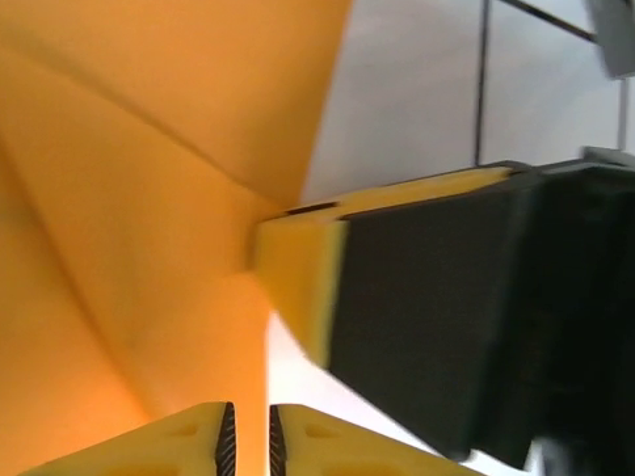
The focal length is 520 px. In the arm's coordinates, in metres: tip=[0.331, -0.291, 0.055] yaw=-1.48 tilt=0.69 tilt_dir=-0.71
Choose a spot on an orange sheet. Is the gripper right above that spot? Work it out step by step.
Orange sheet: pixel (97, 106)
Spot straight below the gripper: (160, 370)
Offset right in the picture ≈ -0.016 m
Offset up in the picture ≈ 0.066 m
Picture right, in the arm's axes = (cos(yaw), sin(yaw)) = (cos(-1.48), sin(-1.48)) = (0.091, -0.996)
Picture up, in the arm's axes = (-sin(yaw), cos(yaw)) = (0.996, 0.091)
Move = offset right × picture right + offset up × picture up = -0.016 × (0.091, -0.996) + 0.066 × (0.996, 0.091) = (0.064, 0.022) m
Target = tip + move = (0.331, -0.291) + (0.064, 0.022) = (0.395, -0.269) m
Distance to move = √(0.064² + 0.022²) = 0.068 m
Lined up (within 0.02 m)? 0.068 ≥ 0.02, so no
